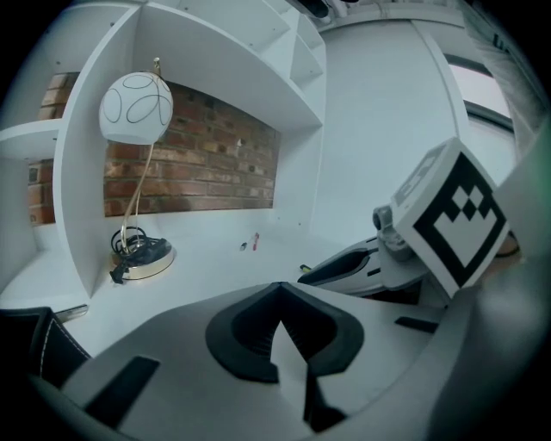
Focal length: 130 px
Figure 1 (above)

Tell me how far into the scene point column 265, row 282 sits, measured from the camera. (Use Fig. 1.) Roughly 9.3 in.
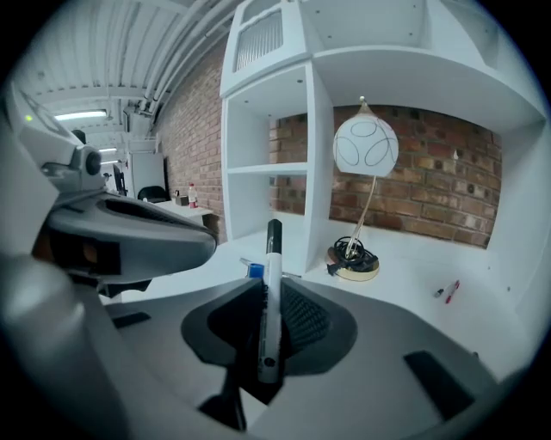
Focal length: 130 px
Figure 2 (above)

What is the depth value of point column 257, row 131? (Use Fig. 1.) It's roughly 23.6 in from the lens.
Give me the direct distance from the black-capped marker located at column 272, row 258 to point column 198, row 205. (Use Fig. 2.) Just about 53.7 in.
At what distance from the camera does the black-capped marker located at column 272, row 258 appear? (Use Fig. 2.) Estimated at 4.7 in.
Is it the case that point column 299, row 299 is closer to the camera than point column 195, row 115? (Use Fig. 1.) yes
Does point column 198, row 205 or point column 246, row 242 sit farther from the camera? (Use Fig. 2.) It would be point column 198, row 205.
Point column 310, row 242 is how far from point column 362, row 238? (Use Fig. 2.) I get 10.0 in.
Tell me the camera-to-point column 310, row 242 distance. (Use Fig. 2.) Point column 310, row 242 sits about 11.4 in away.
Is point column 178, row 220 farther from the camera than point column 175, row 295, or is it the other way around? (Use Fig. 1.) Point column 178, row 220 is more distant.
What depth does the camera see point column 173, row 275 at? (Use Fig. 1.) Somewhere near 7.8 in.
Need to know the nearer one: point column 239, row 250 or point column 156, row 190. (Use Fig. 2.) Point column 239, row 250, I think.
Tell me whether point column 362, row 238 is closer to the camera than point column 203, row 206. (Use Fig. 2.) yes
